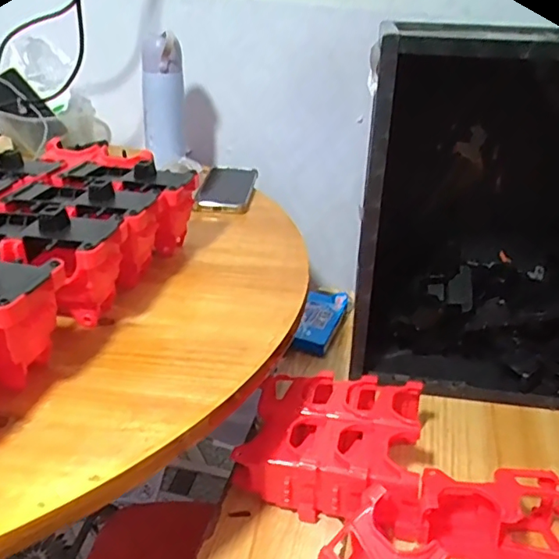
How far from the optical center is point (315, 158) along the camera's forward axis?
3.328ft

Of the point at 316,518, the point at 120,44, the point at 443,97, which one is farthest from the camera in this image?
the point at 120,44

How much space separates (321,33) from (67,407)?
742mm

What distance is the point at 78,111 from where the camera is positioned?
1.017 metres

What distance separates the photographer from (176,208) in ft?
2.000

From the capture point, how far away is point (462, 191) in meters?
0.945

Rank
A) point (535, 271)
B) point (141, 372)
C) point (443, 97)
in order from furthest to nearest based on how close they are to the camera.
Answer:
point (535, 271)
point (443, 97)
point (141, 372)

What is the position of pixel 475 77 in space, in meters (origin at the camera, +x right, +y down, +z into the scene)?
(0.242, -0.249, 0.683)

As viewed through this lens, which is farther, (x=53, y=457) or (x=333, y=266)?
(x=333, y=266)

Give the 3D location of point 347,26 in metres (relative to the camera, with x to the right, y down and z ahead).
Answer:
(0.108, -0.405, 0.885)

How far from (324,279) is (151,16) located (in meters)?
0.563

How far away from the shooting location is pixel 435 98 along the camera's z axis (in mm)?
814

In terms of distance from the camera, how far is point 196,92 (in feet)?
3.320

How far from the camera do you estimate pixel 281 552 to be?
52.2 cm

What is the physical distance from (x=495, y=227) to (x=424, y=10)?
0.367m

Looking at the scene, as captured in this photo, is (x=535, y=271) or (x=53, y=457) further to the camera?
(x=535, y=271)

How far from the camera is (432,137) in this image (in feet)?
2.924

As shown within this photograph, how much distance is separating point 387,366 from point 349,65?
1.649 feet

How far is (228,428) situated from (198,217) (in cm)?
68.7

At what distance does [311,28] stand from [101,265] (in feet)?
2.056

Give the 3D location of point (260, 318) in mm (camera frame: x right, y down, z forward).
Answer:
(-19, 39, 542)

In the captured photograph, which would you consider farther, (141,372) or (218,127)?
(218,127)

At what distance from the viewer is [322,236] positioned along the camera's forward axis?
106.1cm
